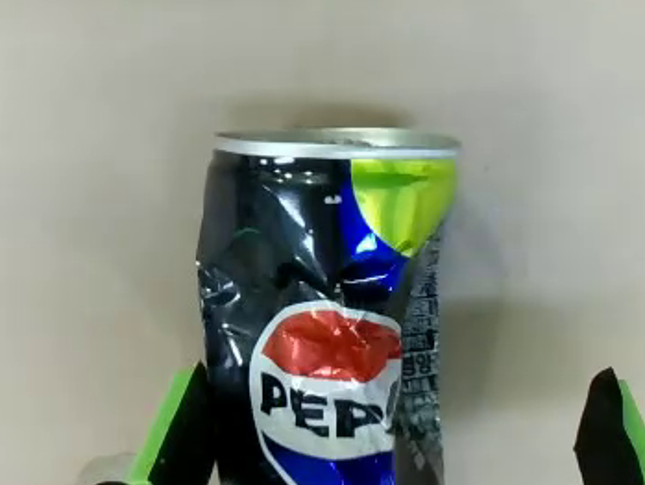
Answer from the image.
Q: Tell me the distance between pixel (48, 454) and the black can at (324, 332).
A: Looks like 11.2 cm.
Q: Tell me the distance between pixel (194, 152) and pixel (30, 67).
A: Looks like 5.0 cm.
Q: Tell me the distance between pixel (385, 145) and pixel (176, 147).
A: Looks like 6.5 cm.
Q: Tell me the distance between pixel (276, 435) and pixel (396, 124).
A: Looks like 8.1 cm.
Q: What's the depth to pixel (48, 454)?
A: I'd estimate 18.2 cm.
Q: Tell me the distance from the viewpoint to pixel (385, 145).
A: The depth is 12.1 cm.
